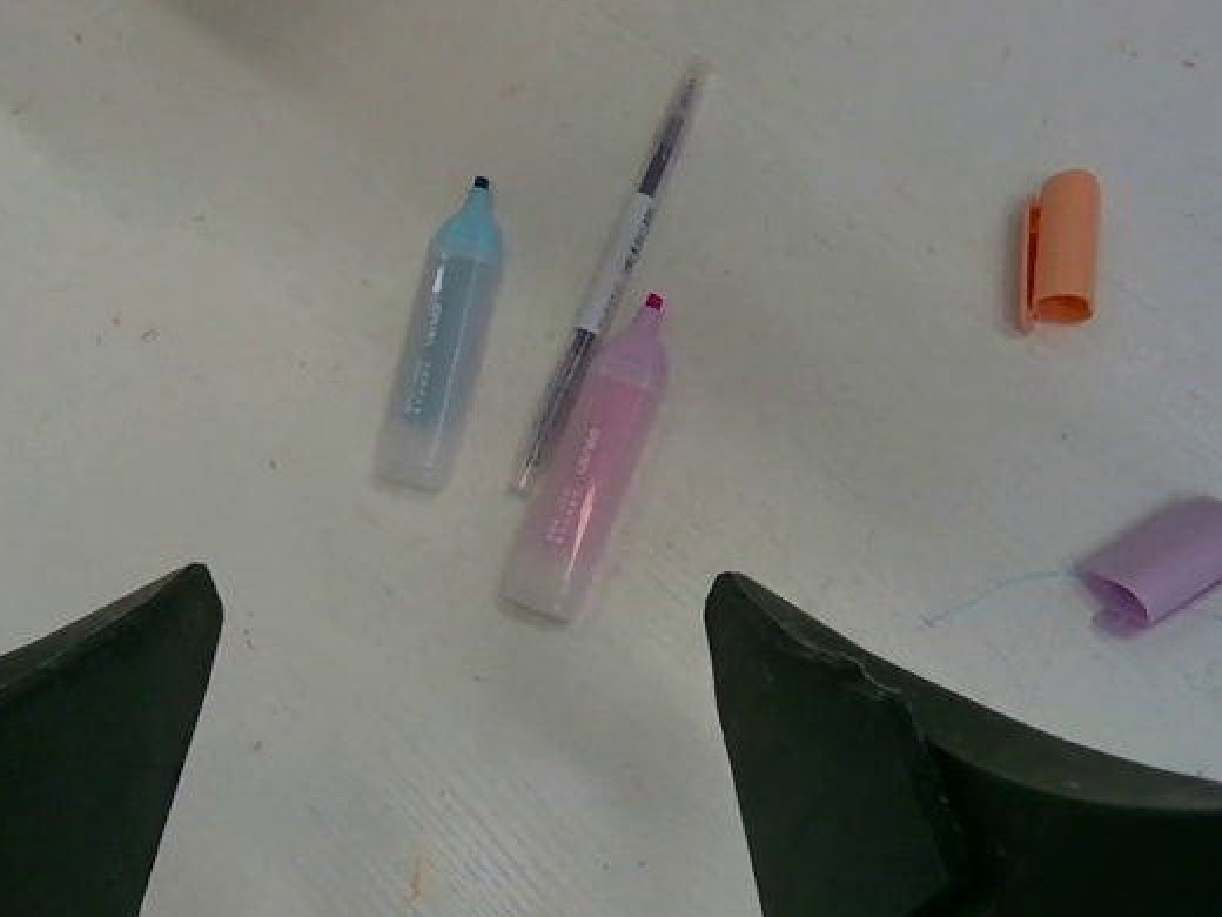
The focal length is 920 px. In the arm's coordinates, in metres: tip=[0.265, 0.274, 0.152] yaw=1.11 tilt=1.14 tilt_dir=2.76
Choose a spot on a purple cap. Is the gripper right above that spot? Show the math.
Purple cap: at (1180, 553)
Where the gripper would land: (548, 653)
Gap right in the image ≈ 0.169 m
Gap up in the image ≈ 0.024 m
Image right, in the arm's axes = (cos(yaw), sin(yaw)) = (cos(1.11), sin(1.11)) = (0.445, 0.896)
Image up, in the arm's axes = (-sin(yaw), cos(yaw)) = (-0.896, 0.445)
Move = gap right × image right + gap up × image up = 0.169 × (0.445, 0.896) + 0.024 × (-0.896, 0.445) = (0.054, 0.162) m
Target = tip + move = (0.265, 0.274) + (0.054, 0.162) = (0.319, 0.436) m
Distance to move = √(0.054² + 0.162²) = 0.171 m
Lined up (within 0.02 m)? 0.171 ≥ 0.02, so no
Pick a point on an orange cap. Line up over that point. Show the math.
Orange cap: at (1058, 231)
Where the gripper would land: (548, 653)
Gap right in the image ≈ 0.149 m
Gap up in the image ≈ 0.116 m
Image right, in the arm's axes = (cos(yaw), sin(yaw)) = (cos(1.11), sin(1.11)) = (0.445, 0.896)
Image up, in the arm's axes = (-sin(yaw), cos(yaw)) = (-0.896, 0.445)
Move = gap right × image right + gap up × image up = 0.149 × (0.445, 0.896) + 0.116 × (-0.896, 0.445) = (-0.038, 0.185) m
Target = tip + move = (0.265, 0.274) + (-0.038, 0.185) = (0.227, 0.459) m
Distance to move = √((-0.038)² + 0.185²) = 0.189 m
Lined up to begin with (within 0.02 m)? 0.189 ≥ 0.02, so no
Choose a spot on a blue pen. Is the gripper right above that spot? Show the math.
Blue pen: at (421, 424)
Where the gripper would land: (548, 653)
Gap right in the image ≈ -0.037 m
Gap up in the image ≈ 0.069 m
Image right, in the arm's axes = (cos(yaw), sin(yaw)) = (cos(1.11), sin(1.11)) = (0.445, 0.896)
Image up, in the arm's axes = (-sin(yaw), cos(yaw)) = (-0.896, 0.445)
Move = gap right × image right + gap up × image up = -0.037 × (0.445, 0.896) + 0.069 × (-0.896, 0.445) = (-0.078, -0.002) m
Target = tip + move = (0.265, 0.274) + (-0.078, -0.002) = (0.187, 0.272) m
Distance to move = √((-0.078)² + (-0.002)²) = 0.078 m
Lined up (within 0.02 m)? 0.078 ≥ 0.02, so no
